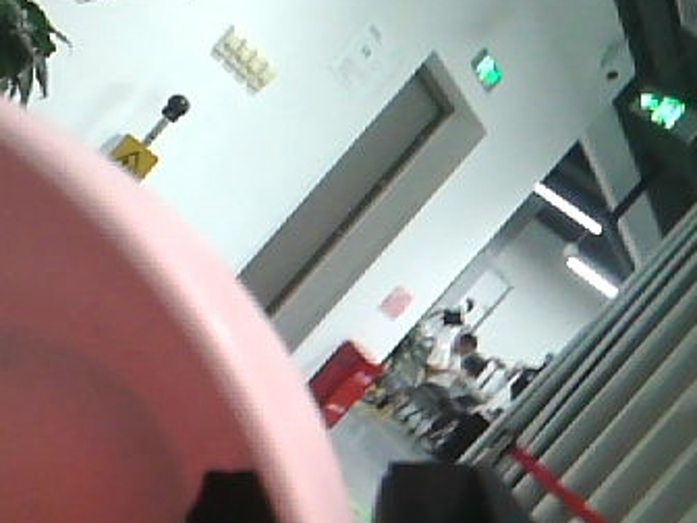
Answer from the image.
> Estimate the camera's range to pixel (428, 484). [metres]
0.108 metres
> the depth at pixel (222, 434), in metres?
0.134 metres
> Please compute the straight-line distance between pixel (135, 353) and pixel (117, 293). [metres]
0.011 metres
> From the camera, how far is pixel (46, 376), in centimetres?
14.8 centimetres
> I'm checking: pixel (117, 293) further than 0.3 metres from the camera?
no
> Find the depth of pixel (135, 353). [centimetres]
14.0 centimetres
